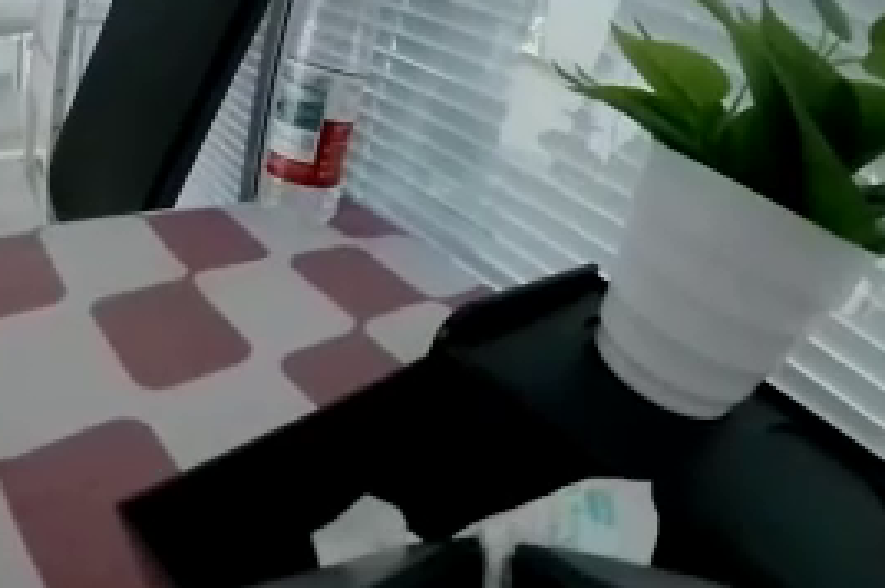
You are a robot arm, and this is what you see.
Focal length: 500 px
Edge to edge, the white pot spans 0.081m.
